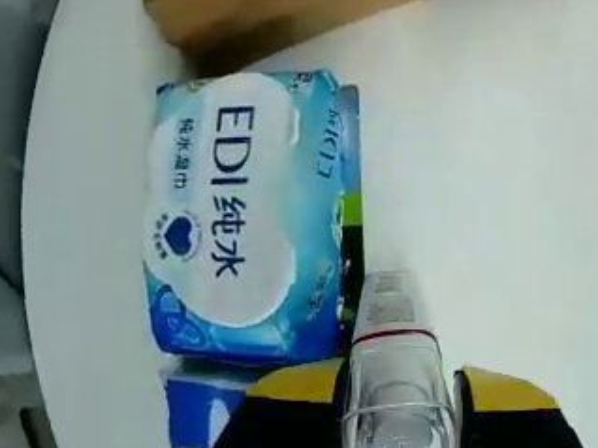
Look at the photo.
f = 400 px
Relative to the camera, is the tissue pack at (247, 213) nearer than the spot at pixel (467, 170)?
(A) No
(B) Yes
(B)
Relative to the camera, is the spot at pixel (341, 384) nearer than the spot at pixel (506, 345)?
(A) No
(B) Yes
(B)
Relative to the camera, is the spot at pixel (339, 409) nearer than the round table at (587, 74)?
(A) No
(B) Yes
(B)
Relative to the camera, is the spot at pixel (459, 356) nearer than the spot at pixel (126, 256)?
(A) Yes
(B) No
(A)
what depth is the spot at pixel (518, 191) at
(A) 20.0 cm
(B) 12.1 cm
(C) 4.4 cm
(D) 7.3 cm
(A)
